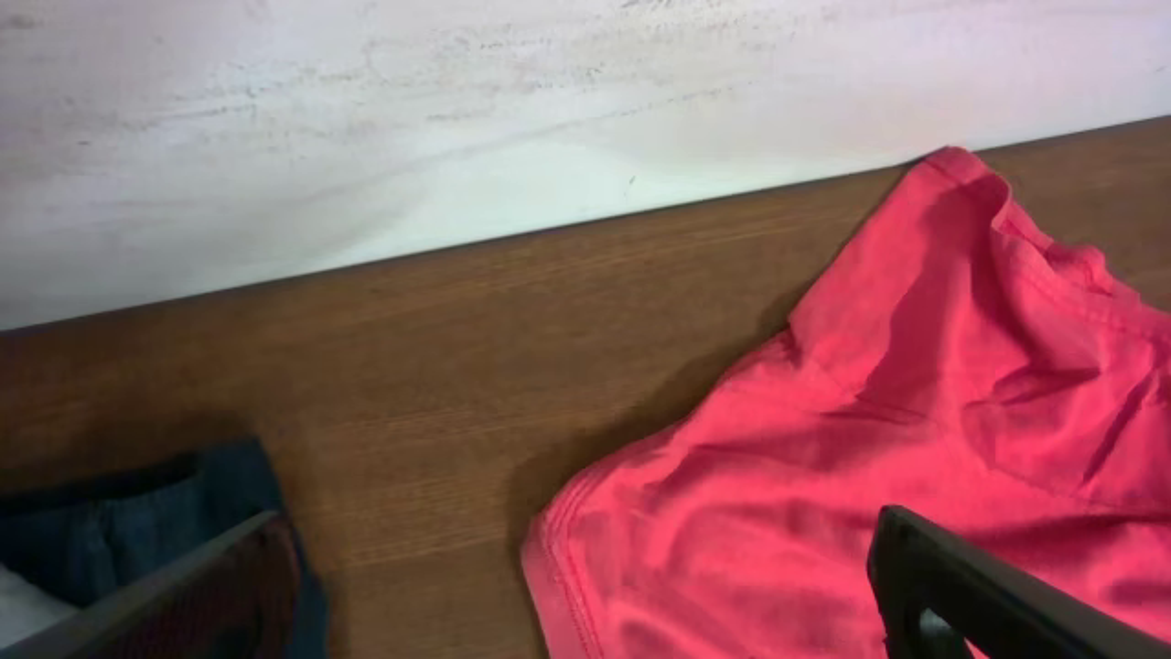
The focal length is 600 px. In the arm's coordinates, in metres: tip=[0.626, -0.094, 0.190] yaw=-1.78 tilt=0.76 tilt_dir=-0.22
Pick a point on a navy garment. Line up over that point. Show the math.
Navy garment: pixel (96, 531)
Going straight down, the gripper lands at: (580, 524)
Error right in the picture ≈ -0.185 m
Error up in the picture ≈ -0.005 m
Picture right, in the arm's axes = (cos(yaw), sin(yaw)) = (cos(-1.78), sin(-1.78)) = (-0.208, -0.978)
Picture up, in the arm's axes = (-sin(yaw), cos(yaw)) = (0.978, -0.208)
Move = error right × picture right + error up × picture up = -0.185 × (-0.208, -0.978) + (-0.005) × (0.978, -0.208) = (0.034, 0.182) m
Goal = tip + move = (0.626, -0.094) + (0.034, 0.182) = (0.660, 0.088) m
Distance to move = √(0.034² + 0.182²) = 0.185 m
Lined up before the move (within 0.02 m)? 0.185 ≥ 0.02, so no
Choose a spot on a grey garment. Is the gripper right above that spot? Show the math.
Grey garment: pixel (33, 612)
Going straight down, the gripper lands at: (580, 524)
Error right in the picture ≈ -0.193 m
Error up in the picture ≈ -0.032 m
Picture right, in the arm's axes = (cos(yaw), sin(yaw)) = (cos(-1.78), sin(-1.78)) = (-0.208, -0.978)
Picture up, in the arm's axes = (-sin(yaw), cos(yaw)) = (0.978, -0.208)
Move = error right × picture right + error up × picture up = -0.193 × (-0.208, -0.978) + (-0.032) × (0.978, -0.208) = (0.009, 0.195) m
Goal = tip + move = (0.626, -0.094) + (0.009, 0.195) = (0.635, 0.101) m
Distance to move = √(0.009² + 0.195²) = 0.195 m
Lined up (within 0.02 m)? 0.195 ≥ 0.02, so no
